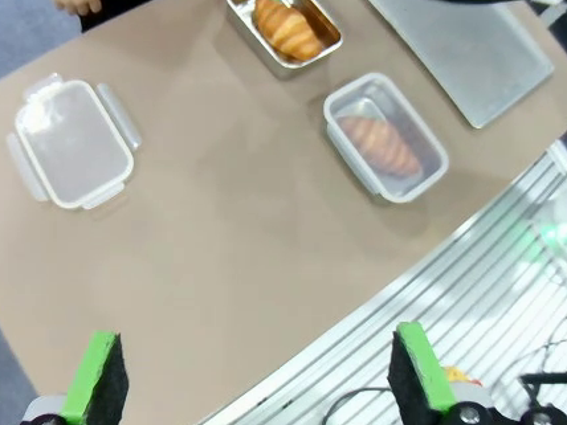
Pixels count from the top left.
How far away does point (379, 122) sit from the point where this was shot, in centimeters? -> About 73.9 cm
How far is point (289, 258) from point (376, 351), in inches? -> About 10.6 in
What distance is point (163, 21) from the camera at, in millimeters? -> About 731 mm
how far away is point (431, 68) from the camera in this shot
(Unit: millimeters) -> About 809 mm
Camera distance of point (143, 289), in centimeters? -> About 62.1 cm
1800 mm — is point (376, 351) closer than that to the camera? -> Yes
